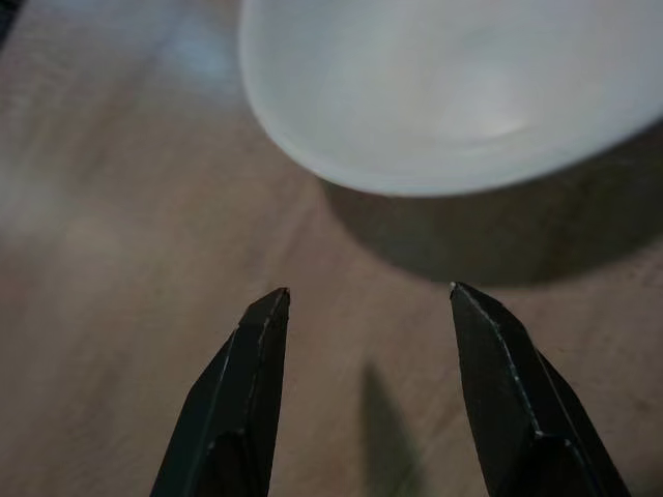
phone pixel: Phone not visible
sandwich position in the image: Can't see any sandwich
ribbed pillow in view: NO
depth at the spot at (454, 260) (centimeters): 14.0
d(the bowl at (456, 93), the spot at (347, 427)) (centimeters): 12.3
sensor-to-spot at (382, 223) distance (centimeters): 15.7
